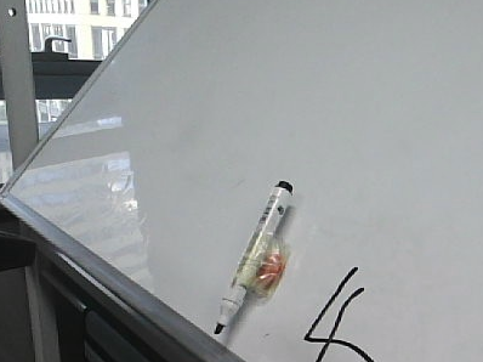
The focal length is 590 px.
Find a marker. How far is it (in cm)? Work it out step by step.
Location: (279, 199)
Edge pixels: (218, 333), (288, 182)
Size in pixels = √((288 − 218)² + (333 − 182)²) = 166 px
True size ≈ 13.1 cm
Distance from the camera = focal length × true size ÷ size in pixels = 590 × 13.1 ÷ 166 = 46.6 cm
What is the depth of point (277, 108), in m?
0.564
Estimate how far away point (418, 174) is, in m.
0.426
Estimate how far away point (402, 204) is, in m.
0.421
